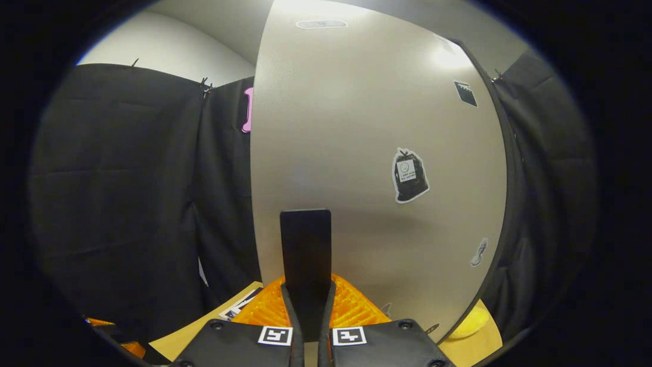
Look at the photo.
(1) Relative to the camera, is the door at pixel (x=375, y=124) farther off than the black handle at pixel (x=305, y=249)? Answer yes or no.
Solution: Yes.
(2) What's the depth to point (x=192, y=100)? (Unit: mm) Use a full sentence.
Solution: From where the picture was taken, point (x=192, y=100) is about 634 millimeters away.
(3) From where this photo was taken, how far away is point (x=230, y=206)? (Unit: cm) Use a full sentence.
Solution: From where the picture was taken, point (x=230, y=206) is about 64.2 centimeters away.
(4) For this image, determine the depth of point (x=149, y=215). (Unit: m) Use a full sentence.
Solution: The distance from the camera to point (x=149, y=215) is 0.448 meters.
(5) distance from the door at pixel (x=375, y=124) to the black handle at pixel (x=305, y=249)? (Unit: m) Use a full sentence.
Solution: Measured point to point, the door at pixel (x=375, y=124) and the black handle at pixel (x=305, y=249) are 0.122 meters apart.
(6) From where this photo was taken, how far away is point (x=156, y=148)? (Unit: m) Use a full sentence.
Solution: Seen from the camera, point (x=156, y=148) lies at a depth of 0.495 meters.
